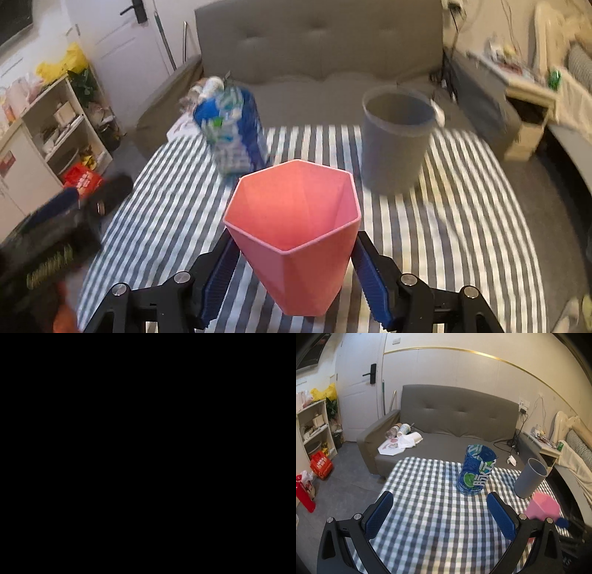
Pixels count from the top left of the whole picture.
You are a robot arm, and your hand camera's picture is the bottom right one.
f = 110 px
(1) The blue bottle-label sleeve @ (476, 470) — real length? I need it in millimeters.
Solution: About 121 millimeters
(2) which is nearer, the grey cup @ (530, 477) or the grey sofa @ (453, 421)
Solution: The grey cup
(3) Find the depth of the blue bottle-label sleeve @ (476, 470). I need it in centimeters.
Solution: About 21.0 centimeters
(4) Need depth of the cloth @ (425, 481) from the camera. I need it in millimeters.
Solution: About 289 millimeters
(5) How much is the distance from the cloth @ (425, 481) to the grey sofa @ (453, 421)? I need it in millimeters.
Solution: About 811 millimeters
